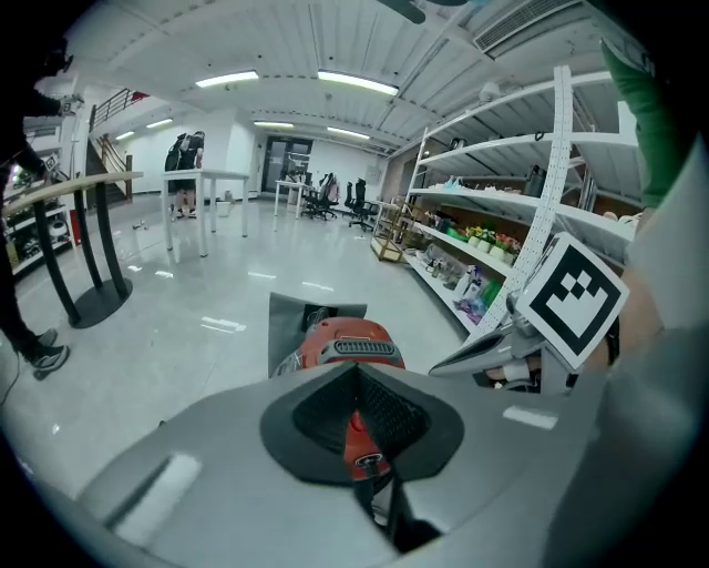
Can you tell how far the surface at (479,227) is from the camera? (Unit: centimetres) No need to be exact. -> around 127 cm
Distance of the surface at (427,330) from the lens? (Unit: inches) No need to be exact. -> around 43 in
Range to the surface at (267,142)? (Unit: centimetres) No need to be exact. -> around 459 cm
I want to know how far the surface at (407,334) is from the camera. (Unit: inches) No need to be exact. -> around 40 in
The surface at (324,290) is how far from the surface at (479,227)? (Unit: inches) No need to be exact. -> around 58 in
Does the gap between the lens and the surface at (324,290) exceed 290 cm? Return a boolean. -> false
